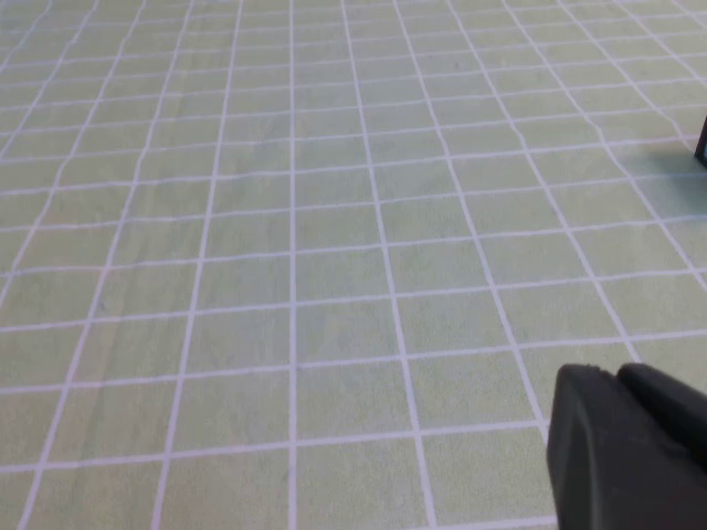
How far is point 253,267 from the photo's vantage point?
35.8 centimetres

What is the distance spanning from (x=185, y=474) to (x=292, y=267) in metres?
0.130

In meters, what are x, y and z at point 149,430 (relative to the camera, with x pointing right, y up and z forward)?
(-0.083, -0.065, 0.279)

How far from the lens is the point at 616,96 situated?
485 millimetres

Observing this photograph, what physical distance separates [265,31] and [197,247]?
332mm

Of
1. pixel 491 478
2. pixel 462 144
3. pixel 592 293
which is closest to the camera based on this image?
pixel 491 478

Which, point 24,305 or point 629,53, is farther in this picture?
point 629,53

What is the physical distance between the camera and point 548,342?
30.4 cm

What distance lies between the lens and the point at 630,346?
0.985 feet

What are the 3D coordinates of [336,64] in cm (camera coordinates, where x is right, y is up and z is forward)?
(-1.0, 17.6, 56.0)

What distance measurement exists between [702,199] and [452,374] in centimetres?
19.9

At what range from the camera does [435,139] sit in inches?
17.87

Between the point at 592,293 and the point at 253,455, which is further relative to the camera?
the point at 592,293

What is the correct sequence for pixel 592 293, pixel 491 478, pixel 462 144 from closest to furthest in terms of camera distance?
pixel 491 478 < pixel 592 293 < pixel 462 144

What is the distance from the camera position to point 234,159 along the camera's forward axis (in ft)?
1.471

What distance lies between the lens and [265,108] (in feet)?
1.660

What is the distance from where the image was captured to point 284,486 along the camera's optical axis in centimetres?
25.5

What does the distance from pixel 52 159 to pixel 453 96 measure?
0.952ft

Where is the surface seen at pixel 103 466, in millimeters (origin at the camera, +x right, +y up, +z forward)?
(-97, -76, 266)

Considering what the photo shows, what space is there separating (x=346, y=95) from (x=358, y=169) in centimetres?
11.0

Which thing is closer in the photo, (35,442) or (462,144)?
(35,442)

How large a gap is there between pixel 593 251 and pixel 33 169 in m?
0.360

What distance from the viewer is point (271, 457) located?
26.6cm
